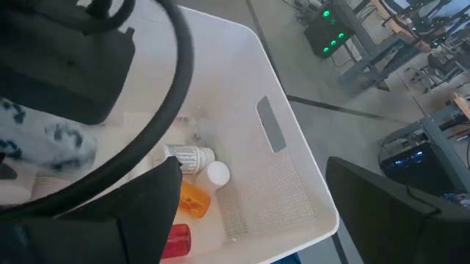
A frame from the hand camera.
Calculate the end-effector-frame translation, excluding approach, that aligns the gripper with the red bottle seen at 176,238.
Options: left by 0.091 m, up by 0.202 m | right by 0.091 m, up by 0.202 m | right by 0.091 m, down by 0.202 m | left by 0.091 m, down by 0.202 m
left by 0.091 m, down by 0.202 m
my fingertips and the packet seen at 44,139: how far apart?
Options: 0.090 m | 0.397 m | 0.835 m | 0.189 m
0.189 m
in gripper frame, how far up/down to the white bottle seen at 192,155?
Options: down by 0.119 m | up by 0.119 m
down by 0.119 m
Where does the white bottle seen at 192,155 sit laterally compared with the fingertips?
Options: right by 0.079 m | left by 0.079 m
left by 0.079 m
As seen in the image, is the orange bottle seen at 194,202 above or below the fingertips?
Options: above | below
below
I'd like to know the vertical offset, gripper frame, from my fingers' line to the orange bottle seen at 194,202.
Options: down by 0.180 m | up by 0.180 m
down by 0.180 m
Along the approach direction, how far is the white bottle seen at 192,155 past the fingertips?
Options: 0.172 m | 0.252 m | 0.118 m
0.252 m
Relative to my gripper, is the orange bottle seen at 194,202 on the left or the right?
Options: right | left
left
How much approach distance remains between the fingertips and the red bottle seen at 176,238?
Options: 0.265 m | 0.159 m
0.159 m
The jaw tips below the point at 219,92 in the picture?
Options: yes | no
yes
